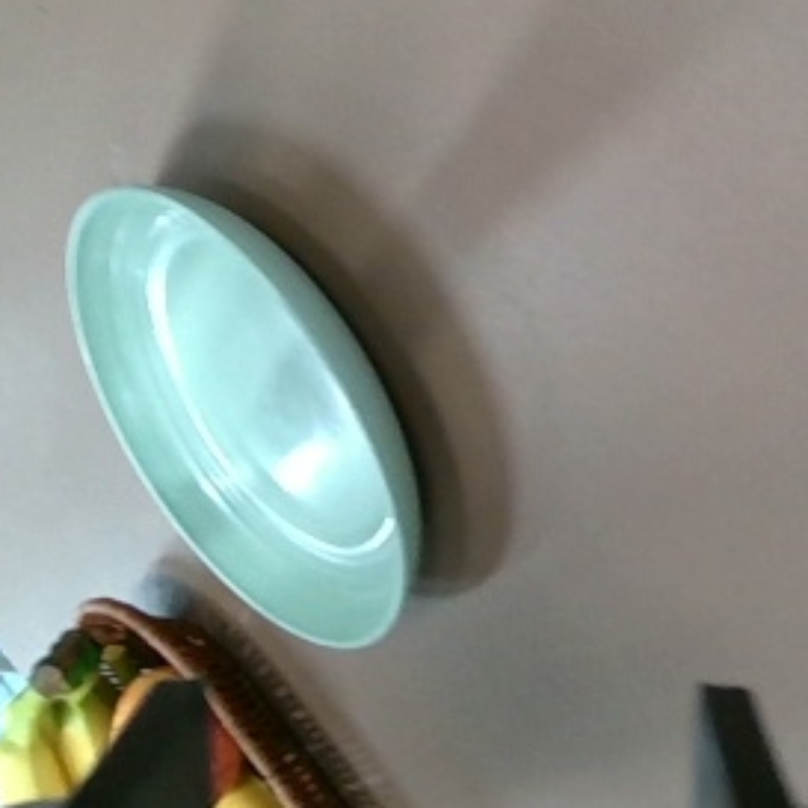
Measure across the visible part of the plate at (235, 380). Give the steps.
Physical size: about 19.5 cm
Edge pixels: (105, 193), (392, 624)
Size in the image = sqrt((392 - 105)^2 + (624 - 193)^2) = 518 px
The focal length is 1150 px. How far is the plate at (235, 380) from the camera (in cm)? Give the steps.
Depth = focal length * physical size / size in the image = 1150 * 19.5 / 518 = 43.3 cm
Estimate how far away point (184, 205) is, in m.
0.39
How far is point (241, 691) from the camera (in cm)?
62.2
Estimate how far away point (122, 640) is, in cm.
65.3
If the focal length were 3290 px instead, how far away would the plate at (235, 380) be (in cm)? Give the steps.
Depth = focal length * physical size / size in the image = 3290 * 19.5 / 518 = 123.9 cm
